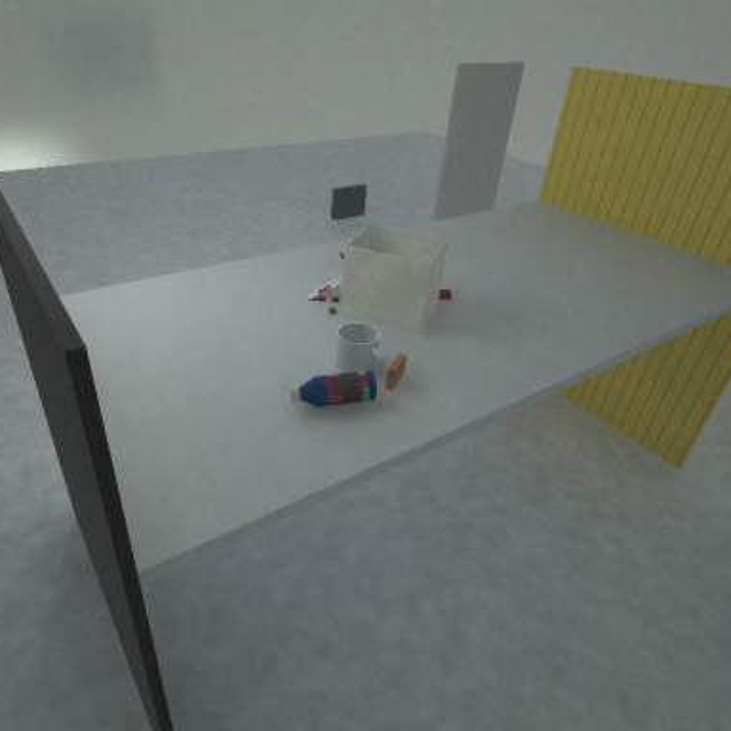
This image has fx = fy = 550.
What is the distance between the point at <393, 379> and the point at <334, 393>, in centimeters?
14.0

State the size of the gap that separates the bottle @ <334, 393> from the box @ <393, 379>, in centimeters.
3.9

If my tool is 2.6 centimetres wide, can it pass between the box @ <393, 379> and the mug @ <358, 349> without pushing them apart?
No.

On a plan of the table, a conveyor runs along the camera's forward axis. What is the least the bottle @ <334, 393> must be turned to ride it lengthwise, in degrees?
68

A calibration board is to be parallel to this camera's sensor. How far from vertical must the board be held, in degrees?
33

